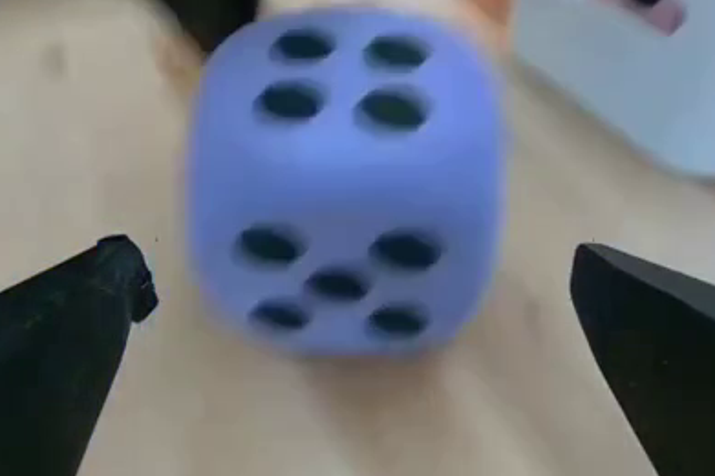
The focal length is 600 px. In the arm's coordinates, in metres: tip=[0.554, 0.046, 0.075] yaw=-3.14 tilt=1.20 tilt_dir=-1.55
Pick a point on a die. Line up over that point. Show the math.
Die: pixel (346, 180)
Going straight down, the gripper lands at: (352, 457)
Error right in the image: about -0.001 m
Error up in the image: about 0.020 m
Image right, in the arm's axes = (cos(yaw), sin(yaw)) = (cos(-3.14), sin(-3.14)) = (-1.000, -0.002)
Image up, in the arm's axes = (-sin(yaw), cos(yaw)) = (0.002, -1.000)
Move = error right * image right + error up * image up = -0.001 * (-1.000, -0.002) + 0.020 * (0.002, -1.000) = (0.001, -0.020) m
Target = tip + move = (0.554, 0.046) + (0.001, -0.020) = (0.555, 0.026) m
Length of the move = sqrt(0.001^2 + (-0.020)^2) = 0.02002 m
Lined up before moving (within 0.02 m)? 0.02002 >= 0.02, so no
